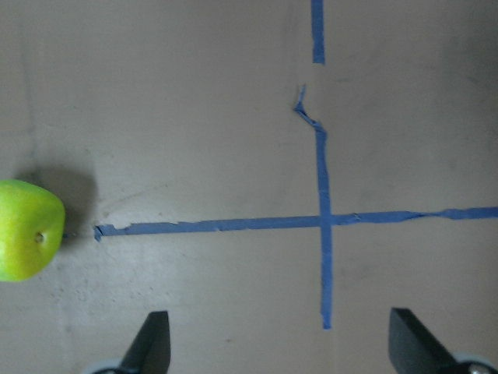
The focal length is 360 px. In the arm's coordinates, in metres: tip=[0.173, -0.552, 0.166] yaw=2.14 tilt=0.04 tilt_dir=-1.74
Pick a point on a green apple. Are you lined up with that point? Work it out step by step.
Green apple: at (32, 212)
Where the gripper would land: (270, 240)
Error right in the picture ≈ -0.182 m
Error up in the picture ≈ 0.035 m
Picture right, in the arm's axes = (cos(yaw), sin(yaw)) = (cos(2.14), sin(2.14)) = (-0.539, 0.842)
Picture up, in the arm's axes = (-sin(yaw), cos(yaw)) = (-0.842, -0.539)
Move = error right × picture right + error up × picture up = -0.182 × (-0.539, 0.842) + 0.035 × (-0.842, -0.539) = (0.069, -0.172) m
Target = tip + move = (0.173, -0.552) + (0.069, -0.172) = (0.242, -0.724) m
Distance to move = √(0.069² + (-0.172)²) = 0.185 m
Lined up (within 0.02 m)? 0.185 ≥ 0.02, so no
